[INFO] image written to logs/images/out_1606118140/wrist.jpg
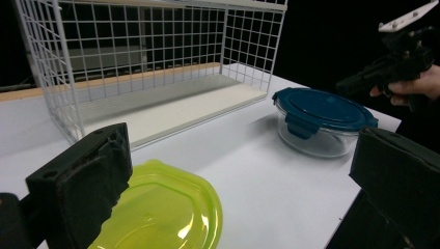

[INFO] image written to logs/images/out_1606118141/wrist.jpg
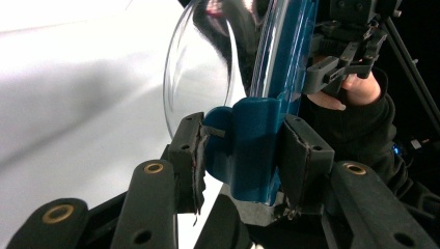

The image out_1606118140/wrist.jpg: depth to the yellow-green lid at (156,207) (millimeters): 167
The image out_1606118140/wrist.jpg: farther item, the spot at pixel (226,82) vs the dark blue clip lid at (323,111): spot at pixel (226,82)
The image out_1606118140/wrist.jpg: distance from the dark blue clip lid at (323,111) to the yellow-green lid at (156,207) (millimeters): 273
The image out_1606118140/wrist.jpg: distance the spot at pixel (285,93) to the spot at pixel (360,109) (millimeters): 119
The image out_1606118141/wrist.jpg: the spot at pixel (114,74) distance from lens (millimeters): 254
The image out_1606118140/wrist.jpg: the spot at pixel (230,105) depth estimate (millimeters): 450
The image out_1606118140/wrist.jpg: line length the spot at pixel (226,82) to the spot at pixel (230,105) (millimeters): 134
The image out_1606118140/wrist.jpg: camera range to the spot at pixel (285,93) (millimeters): 386
